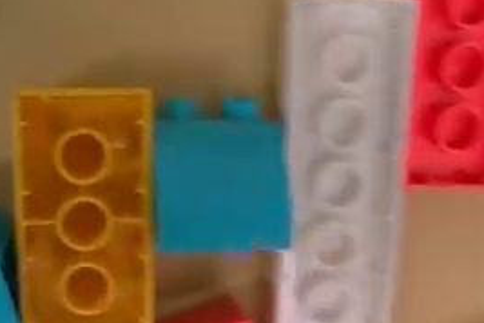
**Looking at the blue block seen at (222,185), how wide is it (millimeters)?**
31mm

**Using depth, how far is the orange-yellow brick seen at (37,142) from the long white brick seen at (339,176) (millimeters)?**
78mm

